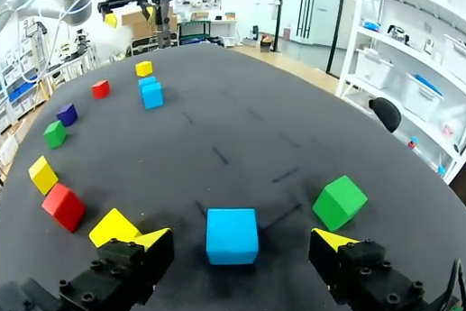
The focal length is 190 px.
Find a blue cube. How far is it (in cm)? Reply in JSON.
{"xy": [231, 227], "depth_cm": 10.8}
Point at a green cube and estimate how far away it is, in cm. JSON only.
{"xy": [342, 198], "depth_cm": 12.9}
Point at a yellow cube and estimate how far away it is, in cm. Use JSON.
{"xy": [113, 225], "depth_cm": 9.7}
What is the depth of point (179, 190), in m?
0.159
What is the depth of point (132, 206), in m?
0.141
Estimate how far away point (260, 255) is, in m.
0.125
